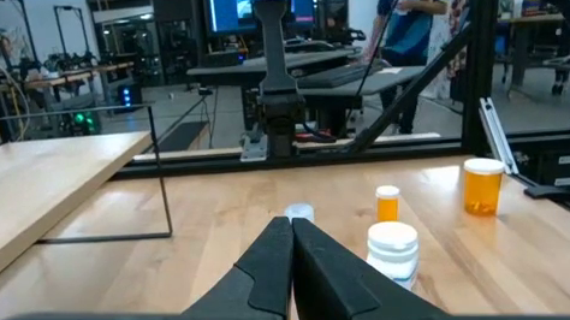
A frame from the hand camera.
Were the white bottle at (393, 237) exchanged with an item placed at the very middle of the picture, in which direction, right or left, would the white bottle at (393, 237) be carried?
left

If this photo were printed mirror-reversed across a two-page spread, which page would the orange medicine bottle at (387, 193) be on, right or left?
left

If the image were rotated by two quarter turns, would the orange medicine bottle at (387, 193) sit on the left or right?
left

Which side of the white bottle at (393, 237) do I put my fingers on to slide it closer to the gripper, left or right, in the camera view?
right

